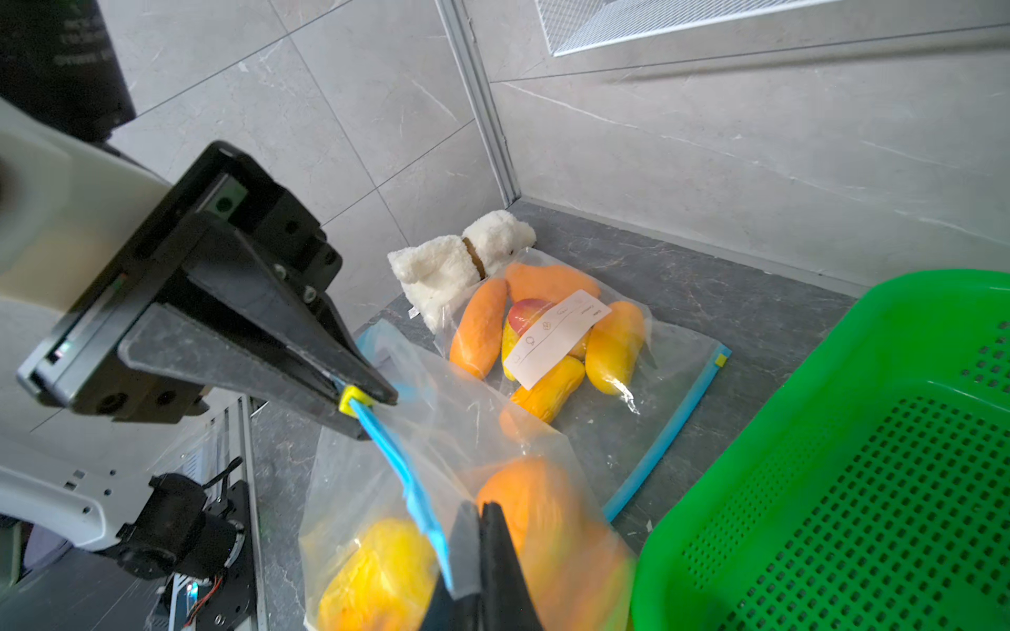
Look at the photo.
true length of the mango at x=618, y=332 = 104 millimeters
